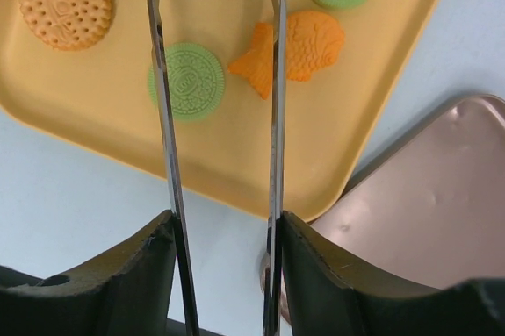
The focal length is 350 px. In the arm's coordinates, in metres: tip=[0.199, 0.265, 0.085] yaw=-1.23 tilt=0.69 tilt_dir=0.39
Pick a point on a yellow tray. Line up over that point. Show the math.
Yellow tray: pixel (87, 97)
Going straight down, the gripper lands at: (232, 186)
Error right in the image ≈ -0.087 m
Error up in the image ≈ 0.055 m
Image right, in the arm's axes = (cos(yaw), sin(yaw)) = (cos(-1.23), sin(-1.23)) = (0.334, -0.942)
Image up, in the arm's axes = (-sin(yaw), cos(yaw)) = (0.942, 0.334)
Move = error right × image right + error up × image up = -0.087 × (0.334, -0.942) + 0.055 × (0.942, 0.334) = (0.023, 0.100) m
New position = tip + move = (0.199, 0.265) + (0.023, 0.100) = (0.222, 0.365) m
Distance to move = √(0.023² + 0.100²) = 0.103 m
Lined up before moving (within 0.02 m)? 0.103 ≥ 0.02, so no
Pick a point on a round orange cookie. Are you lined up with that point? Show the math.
Round orange cookie: pixel (65, 1)
Going straight down, the gripper lands at: (232, 186)
Error right in the image ≈ -0.089 m
Error up in the image ≈ 0.105 m
Image right, in the arm's axes = (cos(yaw), sin(yaw)) = (cos(-1.23), sin(-1.23)) = (0.334, -0.942)
Image up, in the arm's axes = (-sin(yaw), cos(yaw)) = (0.942, 0.334)
Move = error right × image right + error up × image up = -0.089 × (0.334, -0.942) + 0.105 × (0.942, 0.334) = (0.069, 0.119) m
New position = tip + move = (0.199, 0.265) + (0.069, 0.119) = (0.268, 0.384) m
Distance to move = √(0.069² + 0.119²) = 0.138 m
Lined up (within 0.02 m)? 0.138 ≥ 0.02, so no
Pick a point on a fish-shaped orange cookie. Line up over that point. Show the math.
Fish-shaped orange cookie: pixel (315, 34)
Going straight down, the gripper lands at: (232, 186)
Error right in the image ≈ 0.044 m
Error up in the image ≈ 0.085 m
Image right, in the arm's axes = (cos(yaw), sin(yaw)) = (cos(-1.23), sin(-1.23)) = (0.334, -0.942)
Image up, in the arm's axes = (-sin(yaw), cos(yaw)) = (0.942, 0.334)
Move = error right × image right + error up × image up = 0.044 × (0.334, -0.942) + 0.085 × (0.942, 0.334) = (0.095, -0.013) m
New position = tip + move = (0.199, 0.265) + (0.095, -0.013) = (0.294, 0.252) m
Distance to move = √(0.095² + (-0.013)²) = 0.096 m
Lined up before moving (within 0.02 m)? 0.096 ≥ 0.02, so no
